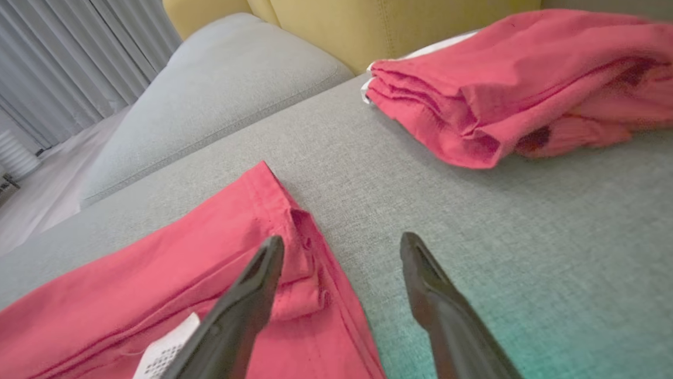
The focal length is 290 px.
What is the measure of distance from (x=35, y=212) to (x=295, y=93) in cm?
208.6

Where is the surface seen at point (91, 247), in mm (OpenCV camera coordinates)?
(-189, 44, 215)

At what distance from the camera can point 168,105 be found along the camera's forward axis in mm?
592

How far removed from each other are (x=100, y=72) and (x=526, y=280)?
3976mm

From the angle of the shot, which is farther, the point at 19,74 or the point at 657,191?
the point at 19,74

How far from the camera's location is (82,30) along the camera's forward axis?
278.1 cm

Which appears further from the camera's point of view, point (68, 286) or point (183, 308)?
point (68, 286)

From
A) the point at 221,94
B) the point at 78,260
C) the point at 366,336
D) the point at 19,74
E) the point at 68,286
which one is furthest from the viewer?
the point at 19,74

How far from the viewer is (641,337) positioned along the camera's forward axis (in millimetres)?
81

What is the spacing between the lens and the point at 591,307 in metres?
0.091

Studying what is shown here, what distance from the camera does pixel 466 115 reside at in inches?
5.51

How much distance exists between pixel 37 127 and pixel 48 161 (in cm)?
76.0

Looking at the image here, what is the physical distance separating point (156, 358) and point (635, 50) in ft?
0.743

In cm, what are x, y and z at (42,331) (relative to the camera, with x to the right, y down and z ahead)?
(-15.1, 7.2, 13.5)

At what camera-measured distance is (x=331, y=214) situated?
0.157 meters

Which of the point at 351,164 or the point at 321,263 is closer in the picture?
the point at 321,263

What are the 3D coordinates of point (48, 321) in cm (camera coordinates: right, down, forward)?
(-15.3, 6.9, 14.0)

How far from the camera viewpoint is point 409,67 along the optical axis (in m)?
0.182

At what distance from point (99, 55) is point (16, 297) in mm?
3709

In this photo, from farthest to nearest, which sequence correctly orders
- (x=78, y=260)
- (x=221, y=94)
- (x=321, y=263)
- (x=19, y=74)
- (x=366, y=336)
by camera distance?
(x=19, y=74)
(x=221, y=94)
(x=78, y=260)
(x=321, y=263)
(x=366, y=336)

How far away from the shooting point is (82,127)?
10.278ft

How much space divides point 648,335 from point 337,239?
117mm

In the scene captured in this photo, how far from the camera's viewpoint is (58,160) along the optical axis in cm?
242.7
